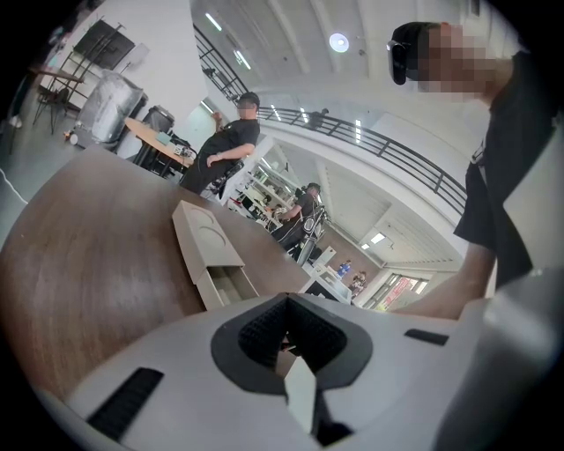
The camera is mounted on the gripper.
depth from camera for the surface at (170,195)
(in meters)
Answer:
around 0.414 m
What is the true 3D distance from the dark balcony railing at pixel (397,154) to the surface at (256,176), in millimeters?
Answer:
around 3145 mm
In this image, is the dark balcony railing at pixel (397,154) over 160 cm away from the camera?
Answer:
yes
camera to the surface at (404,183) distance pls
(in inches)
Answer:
around 64.0 in
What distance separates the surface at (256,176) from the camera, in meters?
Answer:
around 3.138 m
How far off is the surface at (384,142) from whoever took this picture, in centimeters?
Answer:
around 212.6 cm
